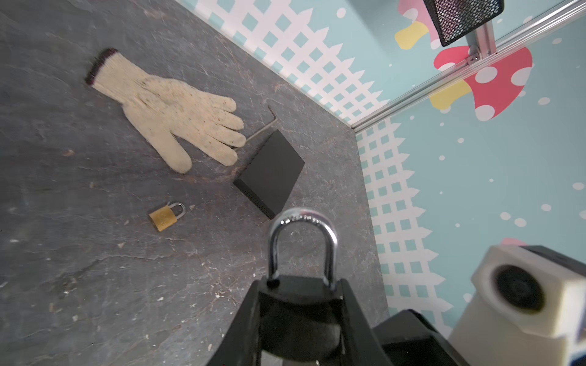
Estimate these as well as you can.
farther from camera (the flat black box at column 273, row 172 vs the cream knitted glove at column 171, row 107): the flat black box
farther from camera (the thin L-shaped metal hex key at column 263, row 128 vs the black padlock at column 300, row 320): the thin L-shaped metal hex key
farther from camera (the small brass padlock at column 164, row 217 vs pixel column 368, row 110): pixel column 368, row 110
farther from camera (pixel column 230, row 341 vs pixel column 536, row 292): pixel column 536, row 292
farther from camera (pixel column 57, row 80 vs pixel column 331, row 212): pixel column 331, row 212
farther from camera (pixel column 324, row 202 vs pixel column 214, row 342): pixel column 324, row 202
